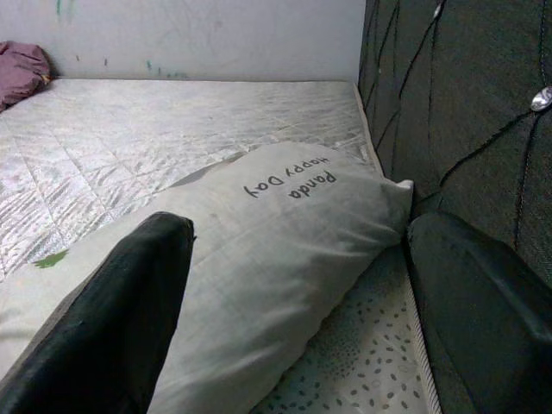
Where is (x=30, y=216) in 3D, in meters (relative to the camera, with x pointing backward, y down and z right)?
(-0.697, 0.023, -0.490)

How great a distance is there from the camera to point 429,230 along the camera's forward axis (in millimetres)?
93

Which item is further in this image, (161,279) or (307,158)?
(307,158)

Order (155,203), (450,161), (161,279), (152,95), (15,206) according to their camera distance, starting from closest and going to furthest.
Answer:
(161,279) < (450,161) < (155,203) < (15,206) < (152,95)

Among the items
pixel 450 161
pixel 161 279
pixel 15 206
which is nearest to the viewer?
pixel 161 279

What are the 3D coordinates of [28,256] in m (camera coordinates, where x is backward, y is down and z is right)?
(-0.605, 0.090, -0.428)

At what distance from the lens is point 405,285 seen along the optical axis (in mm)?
522

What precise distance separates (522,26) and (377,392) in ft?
1.263

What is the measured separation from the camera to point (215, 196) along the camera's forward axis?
0.451 metres

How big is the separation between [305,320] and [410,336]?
16.9 cm

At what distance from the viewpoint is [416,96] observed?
541 mm

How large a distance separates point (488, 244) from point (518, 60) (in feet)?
0.914

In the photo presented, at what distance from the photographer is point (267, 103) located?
3.769 ft

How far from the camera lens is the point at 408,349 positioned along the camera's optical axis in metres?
0.443

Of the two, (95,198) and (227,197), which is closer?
(227,197)

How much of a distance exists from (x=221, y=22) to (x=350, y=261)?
112.0 centimetres

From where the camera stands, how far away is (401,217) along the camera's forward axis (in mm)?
532

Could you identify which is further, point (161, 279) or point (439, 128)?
point (439, 128)

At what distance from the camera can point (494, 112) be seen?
12.19 inches

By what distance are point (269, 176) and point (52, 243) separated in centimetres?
43.3

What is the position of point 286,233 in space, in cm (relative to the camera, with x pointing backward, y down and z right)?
(-41.0, 3.4, 1.1)

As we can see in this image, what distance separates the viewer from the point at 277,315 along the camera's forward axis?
0.356 metres

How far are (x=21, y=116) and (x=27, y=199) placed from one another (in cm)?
52.9
